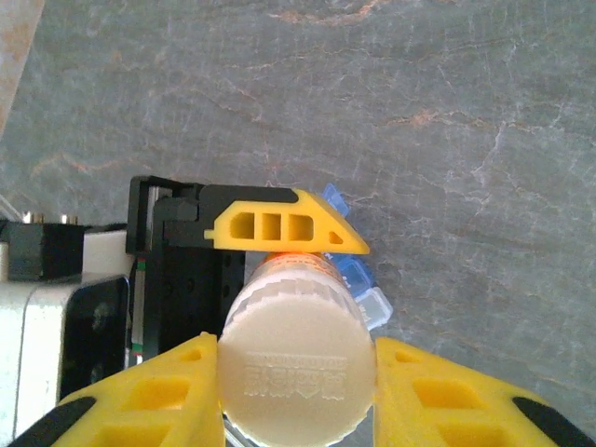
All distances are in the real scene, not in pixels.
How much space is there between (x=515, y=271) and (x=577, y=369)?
3.12 inches

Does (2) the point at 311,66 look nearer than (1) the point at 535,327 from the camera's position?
No

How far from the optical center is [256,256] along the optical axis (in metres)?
0.368

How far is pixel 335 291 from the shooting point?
0.096 metres

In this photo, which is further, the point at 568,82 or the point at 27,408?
the point at 568,82

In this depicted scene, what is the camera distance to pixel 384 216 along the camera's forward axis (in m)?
0.317

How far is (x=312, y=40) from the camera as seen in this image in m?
0.342

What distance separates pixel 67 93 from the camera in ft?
1.597

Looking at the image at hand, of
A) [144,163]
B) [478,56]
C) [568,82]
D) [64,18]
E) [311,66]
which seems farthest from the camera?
[64,18]

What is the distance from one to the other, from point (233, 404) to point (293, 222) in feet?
0.250

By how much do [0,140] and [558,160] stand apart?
713 mm

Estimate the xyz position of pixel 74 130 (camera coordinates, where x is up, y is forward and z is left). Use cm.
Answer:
(12.0, 48.1, 30.2)

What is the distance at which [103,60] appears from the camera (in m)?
0.457

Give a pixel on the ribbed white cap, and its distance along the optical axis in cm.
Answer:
(296, 368), 8.7 cm

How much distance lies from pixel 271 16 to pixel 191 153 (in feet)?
0.537

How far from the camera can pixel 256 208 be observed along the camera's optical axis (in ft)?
0.475

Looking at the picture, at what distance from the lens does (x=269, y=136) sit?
14.24 inches

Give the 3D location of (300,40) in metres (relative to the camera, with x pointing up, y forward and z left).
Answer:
(0.173, 0.347, 0.001)
